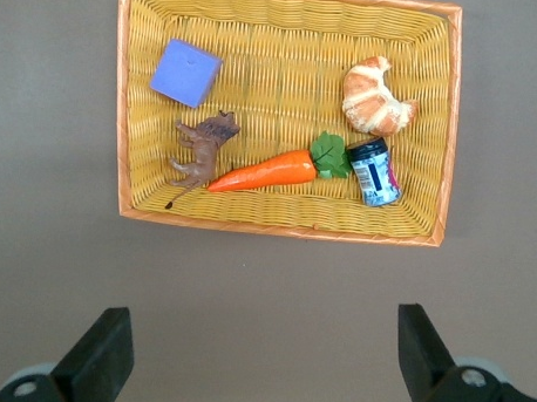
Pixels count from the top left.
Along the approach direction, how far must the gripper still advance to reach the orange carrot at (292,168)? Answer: approximately 40.1 centimeters
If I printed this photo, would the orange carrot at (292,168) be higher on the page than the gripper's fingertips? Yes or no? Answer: yes
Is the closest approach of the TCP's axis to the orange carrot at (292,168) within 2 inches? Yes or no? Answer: yes
